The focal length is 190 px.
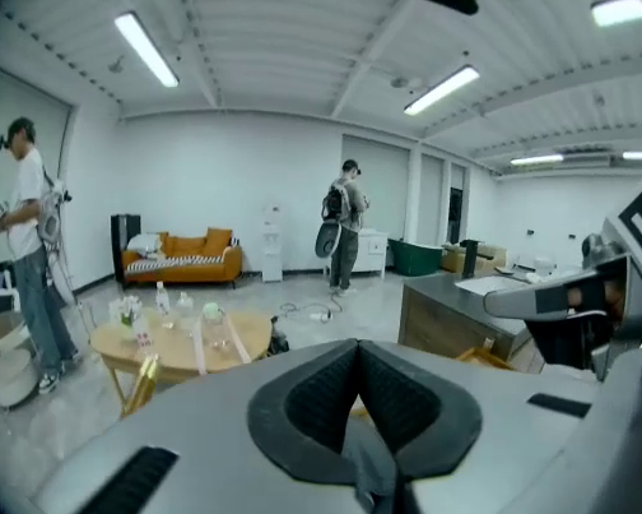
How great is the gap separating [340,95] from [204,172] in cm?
227.9

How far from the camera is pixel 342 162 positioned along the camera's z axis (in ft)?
10.06

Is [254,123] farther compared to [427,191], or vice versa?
[427,191]

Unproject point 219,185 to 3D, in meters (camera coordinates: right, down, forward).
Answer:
(-1.562, -1.055, 2.725)

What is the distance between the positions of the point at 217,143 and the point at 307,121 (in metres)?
1.45

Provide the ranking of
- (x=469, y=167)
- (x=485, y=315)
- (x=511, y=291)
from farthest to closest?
(x=469, y=167)
(x=485, y=315)
(x=511, y=291)

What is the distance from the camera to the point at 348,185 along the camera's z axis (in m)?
2.05

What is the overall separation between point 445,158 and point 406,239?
6.794 ft

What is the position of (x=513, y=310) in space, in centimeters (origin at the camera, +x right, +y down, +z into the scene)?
(15.9, 4.9, 11.1)

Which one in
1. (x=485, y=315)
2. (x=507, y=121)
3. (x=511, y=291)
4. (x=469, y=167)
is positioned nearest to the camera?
(x=511, y=291)

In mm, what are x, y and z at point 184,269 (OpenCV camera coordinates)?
(-1789, 177, 2319)

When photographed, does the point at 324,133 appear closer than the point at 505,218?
Yes

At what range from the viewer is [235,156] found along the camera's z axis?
105.18 inches

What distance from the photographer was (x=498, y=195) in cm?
363.7

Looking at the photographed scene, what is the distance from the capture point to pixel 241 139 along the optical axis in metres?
2.63

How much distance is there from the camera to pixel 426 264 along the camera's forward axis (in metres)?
3.14

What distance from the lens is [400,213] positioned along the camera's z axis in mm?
3524

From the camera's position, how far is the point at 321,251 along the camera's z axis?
2.12 m

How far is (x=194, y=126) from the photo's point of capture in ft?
7.97

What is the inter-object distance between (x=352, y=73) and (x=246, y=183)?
82.27 inches

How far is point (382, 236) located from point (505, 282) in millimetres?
2363

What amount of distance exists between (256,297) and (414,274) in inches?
99.91

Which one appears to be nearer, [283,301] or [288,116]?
[283,301]
